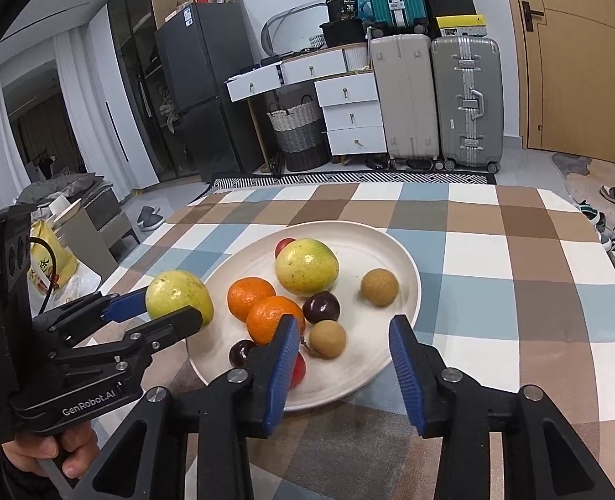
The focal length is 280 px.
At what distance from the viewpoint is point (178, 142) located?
2.443 metres

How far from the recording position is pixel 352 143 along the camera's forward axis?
5.508 ft

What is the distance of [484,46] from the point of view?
891mm

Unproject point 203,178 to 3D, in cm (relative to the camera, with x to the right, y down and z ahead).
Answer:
(-98.1, -65.4, 242.3)

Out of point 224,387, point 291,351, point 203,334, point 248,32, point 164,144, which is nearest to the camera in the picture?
point 224,387

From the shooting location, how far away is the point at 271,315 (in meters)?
0.198

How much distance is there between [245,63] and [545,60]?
7.395 ft

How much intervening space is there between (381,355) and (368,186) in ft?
0.968

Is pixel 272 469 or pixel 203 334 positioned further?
pixel 203 334

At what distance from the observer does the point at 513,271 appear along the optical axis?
20.9cm

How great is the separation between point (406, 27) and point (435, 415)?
1.703 meters

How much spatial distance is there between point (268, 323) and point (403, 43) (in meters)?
1.547

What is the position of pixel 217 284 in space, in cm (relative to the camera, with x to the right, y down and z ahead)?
(-9.5, 3.5, 28.4)

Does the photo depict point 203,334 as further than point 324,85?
No

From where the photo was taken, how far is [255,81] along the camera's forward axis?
1615 mm

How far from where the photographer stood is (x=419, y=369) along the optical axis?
0.253ft

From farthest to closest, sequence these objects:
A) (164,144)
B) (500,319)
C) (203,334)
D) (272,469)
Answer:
(164,144), (203,334), (500,319), (272,469)

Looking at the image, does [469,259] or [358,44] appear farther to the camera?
[358,44]

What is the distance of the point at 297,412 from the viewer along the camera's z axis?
175 millimetres

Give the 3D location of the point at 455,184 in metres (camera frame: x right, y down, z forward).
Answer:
(0.210, -0.097, 0.356)

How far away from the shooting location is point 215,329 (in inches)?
9.78

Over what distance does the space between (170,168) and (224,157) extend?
107.2cm

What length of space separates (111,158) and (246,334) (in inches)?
152.41
